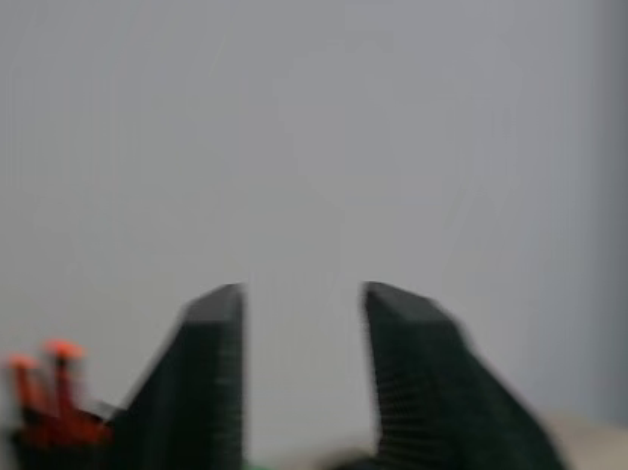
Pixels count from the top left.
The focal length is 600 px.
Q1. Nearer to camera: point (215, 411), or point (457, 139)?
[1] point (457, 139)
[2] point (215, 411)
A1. 2

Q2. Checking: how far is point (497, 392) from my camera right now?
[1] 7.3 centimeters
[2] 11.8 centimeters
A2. 1

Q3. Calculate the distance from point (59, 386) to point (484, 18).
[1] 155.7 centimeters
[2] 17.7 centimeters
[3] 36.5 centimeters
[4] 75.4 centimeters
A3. 4

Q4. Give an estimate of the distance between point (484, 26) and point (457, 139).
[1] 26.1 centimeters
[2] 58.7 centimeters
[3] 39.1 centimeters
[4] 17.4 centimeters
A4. 4

